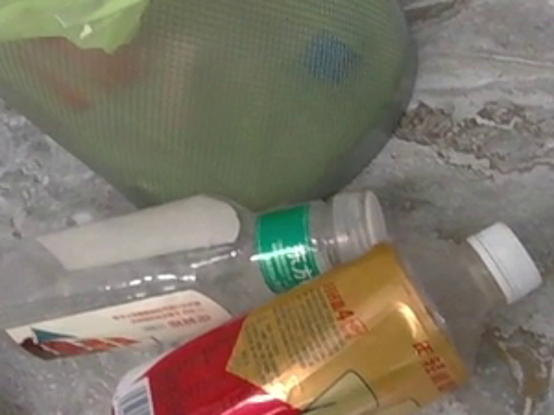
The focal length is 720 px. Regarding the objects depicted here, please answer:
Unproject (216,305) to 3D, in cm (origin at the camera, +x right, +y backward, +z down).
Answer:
(-2.9, -34.6, 4.5)

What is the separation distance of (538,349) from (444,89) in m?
0.160

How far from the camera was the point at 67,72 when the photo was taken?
0.300 meters

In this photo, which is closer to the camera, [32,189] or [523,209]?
[523,209]

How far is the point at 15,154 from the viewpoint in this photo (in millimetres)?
566

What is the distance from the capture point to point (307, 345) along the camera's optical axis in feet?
0.931

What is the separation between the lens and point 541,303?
321 millimetres

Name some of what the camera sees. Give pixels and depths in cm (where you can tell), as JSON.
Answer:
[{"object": "bin", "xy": [213, 94], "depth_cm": 32.2}, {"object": "green band", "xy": [287, 248]}]

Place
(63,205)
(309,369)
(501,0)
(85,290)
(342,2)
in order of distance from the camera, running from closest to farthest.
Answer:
(309,369), (342,2), (85,290), (501,0), (63,205)

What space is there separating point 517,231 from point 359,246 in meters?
0.077

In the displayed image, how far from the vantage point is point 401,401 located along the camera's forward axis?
0.942 ft

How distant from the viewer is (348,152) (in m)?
0.389

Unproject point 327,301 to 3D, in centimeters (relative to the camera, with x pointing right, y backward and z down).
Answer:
(2.0, -29.1, 3.6)

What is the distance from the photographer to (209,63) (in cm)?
30.9

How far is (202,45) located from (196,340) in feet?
0.411

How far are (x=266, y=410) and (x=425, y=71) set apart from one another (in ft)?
0.757

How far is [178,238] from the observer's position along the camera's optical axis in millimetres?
355

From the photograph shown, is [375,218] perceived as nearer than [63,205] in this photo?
Yes
